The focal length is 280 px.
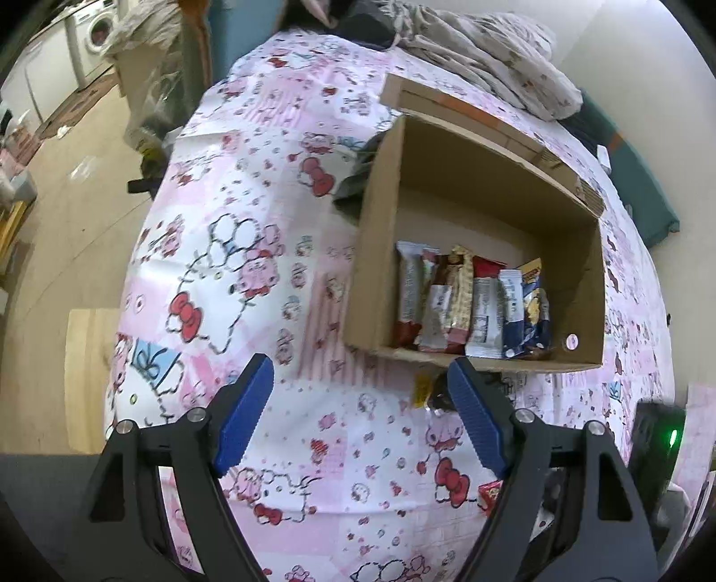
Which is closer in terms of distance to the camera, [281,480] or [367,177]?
[281,480]

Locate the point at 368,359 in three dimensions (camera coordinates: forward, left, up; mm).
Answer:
(243, -7, -65)

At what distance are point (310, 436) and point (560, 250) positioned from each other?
370mm

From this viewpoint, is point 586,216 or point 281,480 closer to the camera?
point 281,480

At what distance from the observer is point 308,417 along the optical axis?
0.21 m

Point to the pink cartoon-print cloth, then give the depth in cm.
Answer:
(233, 233), 24.8 cm

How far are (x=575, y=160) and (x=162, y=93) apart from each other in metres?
1.20

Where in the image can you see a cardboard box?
(372,251)

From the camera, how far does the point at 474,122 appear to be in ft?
1.08

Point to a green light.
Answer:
[673,438]

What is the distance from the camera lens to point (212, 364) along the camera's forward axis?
0.20m

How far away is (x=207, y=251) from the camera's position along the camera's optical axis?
0.771 ft

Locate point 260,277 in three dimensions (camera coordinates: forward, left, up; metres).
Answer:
(0.239, 0.090, 0.009)

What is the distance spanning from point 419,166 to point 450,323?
0.15 m

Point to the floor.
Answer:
[76,211]

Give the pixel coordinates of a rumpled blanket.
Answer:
[483,49]

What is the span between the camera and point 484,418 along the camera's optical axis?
2.94 inches

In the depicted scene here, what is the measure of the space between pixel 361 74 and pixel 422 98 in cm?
23.4

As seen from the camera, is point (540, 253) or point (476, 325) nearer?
point (476, 325)

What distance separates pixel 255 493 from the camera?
0.16 m

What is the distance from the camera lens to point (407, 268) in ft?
0.85

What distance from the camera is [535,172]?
0.21m

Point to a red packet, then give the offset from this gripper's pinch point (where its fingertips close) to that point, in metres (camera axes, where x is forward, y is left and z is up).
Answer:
(490, 493), offset (0.073, -0.137, -0.180)
